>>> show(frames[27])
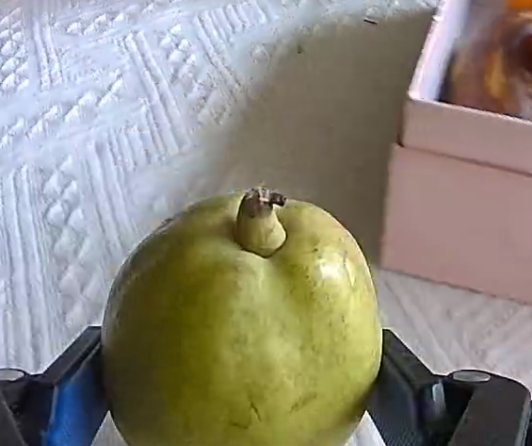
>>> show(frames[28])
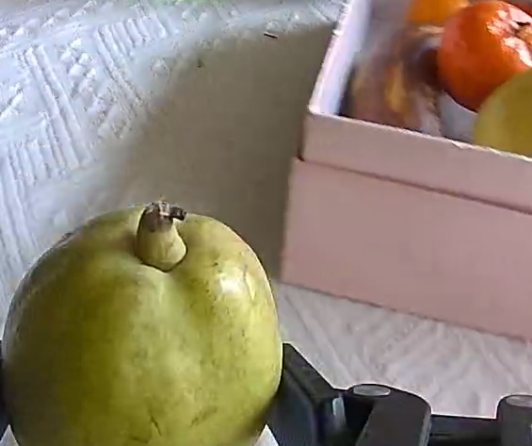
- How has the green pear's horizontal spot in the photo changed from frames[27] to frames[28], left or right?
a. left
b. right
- a.
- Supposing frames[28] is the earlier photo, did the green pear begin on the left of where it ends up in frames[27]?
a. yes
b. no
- a.
